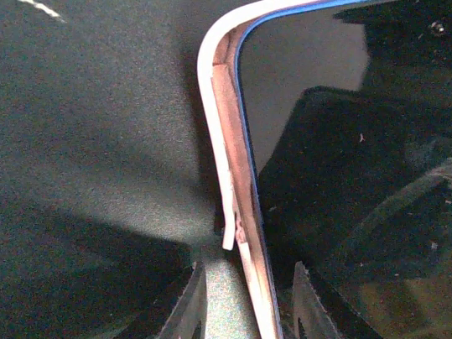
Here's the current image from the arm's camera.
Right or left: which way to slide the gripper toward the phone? Right.
